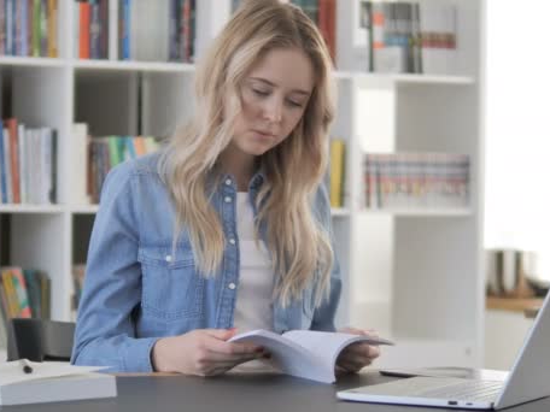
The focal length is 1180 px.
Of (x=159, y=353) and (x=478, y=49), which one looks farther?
(x=478, y=49)

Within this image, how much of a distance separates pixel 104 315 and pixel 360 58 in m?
1.94

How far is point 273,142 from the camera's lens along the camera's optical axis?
2.24 m

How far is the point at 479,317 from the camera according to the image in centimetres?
395

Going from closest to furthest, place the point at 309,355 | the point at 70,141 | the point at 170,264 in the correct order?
the point at 309,355
the point at 170,264
the point at 70,141

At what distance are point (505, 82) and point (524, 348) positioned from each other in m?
3.09

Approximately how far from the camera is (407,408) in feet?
5.32

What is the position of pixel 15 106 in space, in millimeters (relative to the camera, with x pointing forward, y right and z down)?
(3795, -835, -320)

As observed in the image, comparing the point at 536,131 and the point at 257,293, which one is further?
the point at 536,131

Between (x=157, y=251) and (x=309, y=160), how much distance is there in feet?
1.31

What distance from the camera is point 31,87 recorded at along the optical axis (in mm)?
3674

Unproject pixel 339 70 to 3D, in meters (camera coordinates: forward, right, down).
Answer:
(3.83, 0.21, -0.44)

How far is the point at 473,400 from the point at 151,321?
75 cm

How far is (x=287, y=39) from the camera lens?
226 cm

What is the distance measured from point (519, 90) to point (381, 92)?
0.57 meters

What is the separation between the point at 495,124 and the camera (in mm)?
4580

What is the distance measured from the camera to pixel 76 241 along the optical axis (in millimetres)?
3881

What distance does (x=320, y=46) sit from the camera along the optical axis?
7.57 ft

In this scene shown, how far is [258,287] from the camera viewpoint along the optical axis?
2266mm

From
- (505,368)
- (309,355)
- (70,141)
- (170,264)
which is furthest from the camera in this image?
(505,368)

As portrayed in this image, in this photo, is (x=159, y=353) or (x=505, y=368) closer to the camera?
(x=159, y=353)

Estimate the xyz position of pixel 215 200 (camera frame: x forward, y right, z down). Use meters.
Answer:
(2.26, -0.11, -0.01)

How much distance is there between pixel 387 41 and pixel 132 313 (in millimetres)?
1973
